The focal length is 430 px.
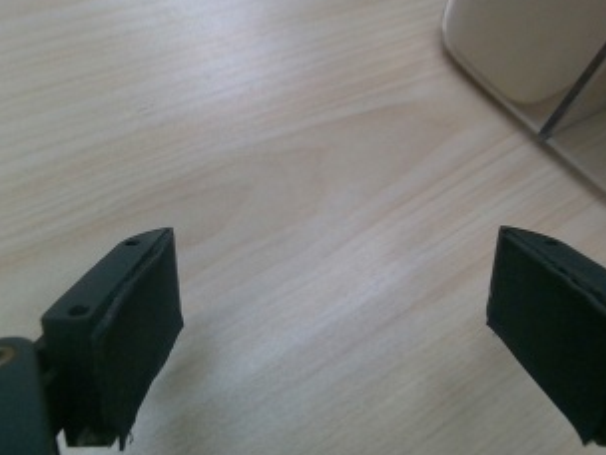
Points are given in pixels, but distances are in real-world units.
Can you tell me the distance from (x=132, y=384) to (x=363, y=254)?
7.8 centimetres

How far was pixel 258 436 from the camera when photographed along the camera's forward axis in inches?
4.07

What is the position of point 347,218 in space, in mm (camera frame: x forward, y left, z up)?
(138, -14, 3)

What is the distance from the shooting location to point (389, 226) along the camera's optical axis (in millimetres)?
138

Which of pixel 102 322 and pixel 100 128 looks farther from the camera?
pixel 100 128

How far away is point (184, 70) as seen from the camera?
0.556 ft

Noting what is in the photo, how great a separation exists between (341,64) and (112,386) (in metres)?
0.15

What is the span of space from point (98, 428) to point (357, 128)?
127mm

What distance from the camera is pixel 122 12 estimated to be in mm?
186

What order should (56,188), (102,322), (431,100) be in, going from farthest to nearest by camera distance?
(431,100)
(56,188)
(102,322)

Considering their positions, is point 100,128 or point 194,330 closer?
point 194,330

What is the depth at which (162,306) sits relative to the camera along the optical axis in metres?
0.08

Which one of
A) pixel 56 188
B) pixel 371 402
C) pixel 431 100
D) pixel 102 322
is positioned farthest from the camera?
pixel 431 100

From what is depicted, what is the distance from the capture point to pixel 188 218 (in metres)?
0.13

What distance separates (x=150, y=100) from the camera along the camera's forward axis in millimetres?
159

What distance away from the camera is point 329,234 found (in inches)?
5.30

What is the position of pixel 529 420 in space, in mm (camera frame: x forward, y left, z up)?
(110, -57, -49)

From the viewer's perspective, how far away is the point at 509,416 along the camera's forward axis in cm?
11.0

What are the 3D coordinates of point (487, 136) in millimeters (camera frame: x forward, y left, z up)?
(162, -69, 34)

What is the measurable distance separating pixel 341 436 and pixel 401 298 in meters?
0.04

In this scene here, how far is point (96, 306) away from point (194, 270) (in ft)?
0.20

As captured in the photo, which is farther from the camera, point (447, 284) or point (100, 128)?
point (100, 128)

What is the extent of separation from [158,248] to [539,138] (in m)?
0.15
